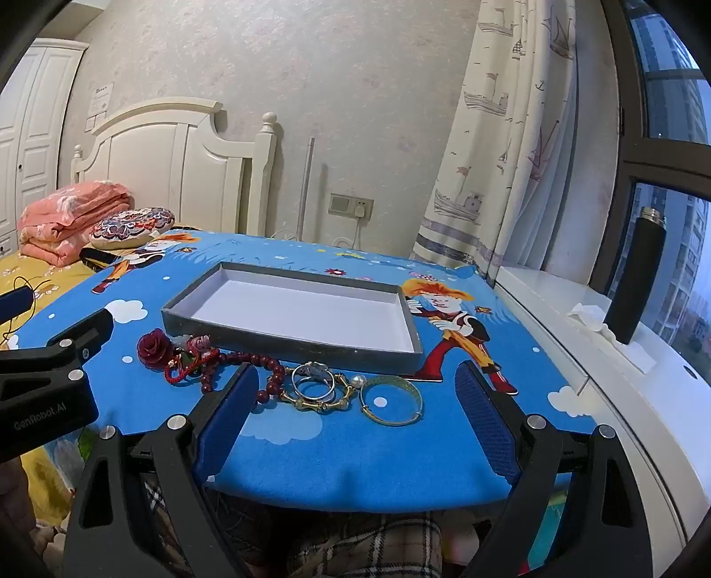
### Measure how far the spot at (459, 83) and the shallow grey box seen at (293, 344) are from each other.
1210 mm

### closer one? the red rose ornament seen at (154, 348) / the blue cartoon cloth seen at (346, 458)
The blue cartoon cloth

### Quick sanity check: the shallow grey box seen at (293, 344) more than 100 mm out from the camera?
Yes

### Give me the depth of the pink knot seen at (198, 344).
233 mm

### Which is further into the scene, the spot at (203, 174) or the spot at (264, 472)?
The spot at (203, 174)

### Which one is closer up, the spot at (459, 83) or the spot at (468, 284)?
The spot at (468, 284)

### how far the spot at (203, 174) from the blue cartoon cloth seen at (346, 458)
1235 mm

